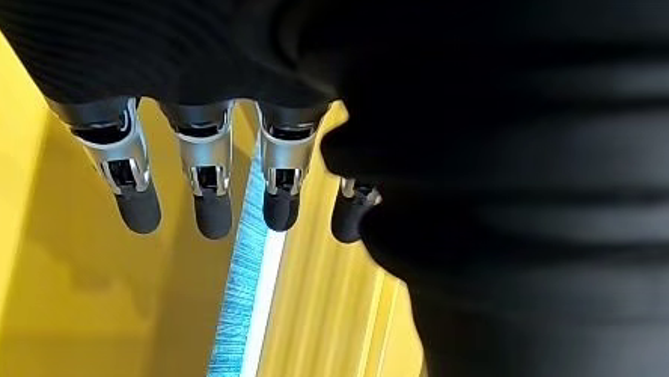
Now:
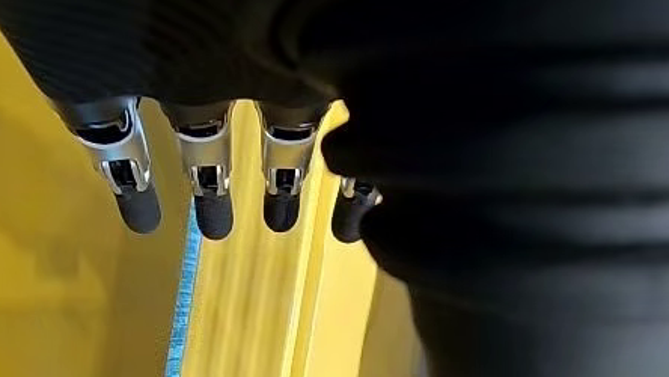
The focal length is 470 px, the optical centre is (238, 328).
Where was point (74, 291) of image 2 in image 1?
[123, 320]
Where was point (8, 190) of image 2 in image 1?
[71, 227]
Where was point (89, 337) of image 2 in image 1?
[133, 364]
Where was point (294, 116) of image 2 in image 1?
on the gripper
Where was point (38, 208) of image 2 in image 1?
[96, 243]
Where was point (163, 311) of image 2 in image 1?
[202, 341]
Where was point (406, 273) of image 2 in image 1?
on the gripper
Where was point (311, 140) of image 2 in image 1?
on the gripper
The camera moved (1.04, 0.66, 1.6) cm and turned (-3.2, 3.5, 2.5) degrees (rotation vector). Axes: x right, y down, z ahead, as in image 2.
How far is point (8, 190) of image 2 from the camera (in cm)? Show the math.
Same point in image 1: (71, 227)
Lens distortion: small
Without the rotation = (71, 227) rotated by (3.2, -3.5, -2.5) degrees = (30, 205)
Parallax in x = 30 - 8 = 22 px
Pixels from centre = 30 - 238 = -208 px
Depth = (focal length * move right - pixels from centre * move ahead) / parallax = (470 * 1.04 - (-208) * 1.6) / 22 = (488.8 - (-332.8)) / 22 = 821.6 / 22 = 37.3 cm
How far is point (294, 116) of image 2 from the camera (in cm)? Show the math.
Same point in image 1: it moves with the camera, so can't triangulate
Estimated depth ~ 11.0 cm
